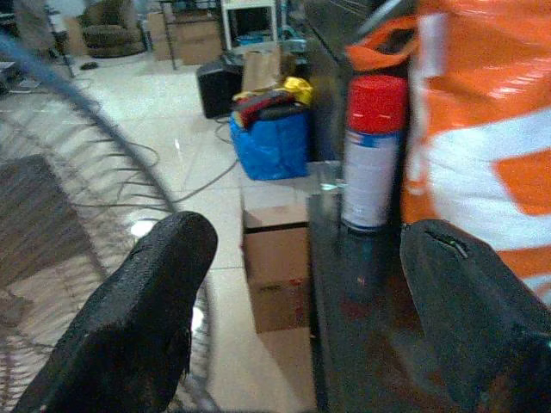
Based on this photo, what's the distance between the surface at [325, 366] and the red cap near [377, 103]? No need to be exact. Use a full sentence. Going straight from the surface at [325, 366] to the red cap near [377, 103] covers 283 mm.
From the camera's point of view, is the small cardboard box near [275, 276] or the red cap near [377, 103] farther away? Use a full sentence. Between the small cardboard box near [275, 276] and the red cap near [377, 103], the one that lies farther from the camera is the small cardboard box.
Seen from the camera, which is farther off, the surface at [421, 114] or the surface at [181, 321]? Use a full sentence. When the surface at [421, 114] and the surface at [181, 321] are compared by camera distance, the farther is the surface at [421, 114].
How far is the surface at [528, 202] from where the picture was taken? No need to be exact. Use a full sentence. From where the picture was taken, the surface at [528, 202] is about 289 mm away.
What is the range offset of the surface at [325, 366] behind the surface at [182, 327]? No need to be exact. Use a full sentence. The surface at [325, 366] is farther from the camera than the surface at [182, 327] by 294 mm.
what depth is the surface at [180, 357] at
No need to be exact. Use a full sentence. The surface at [180, 357] lies at roughly 74 mm from the camera.
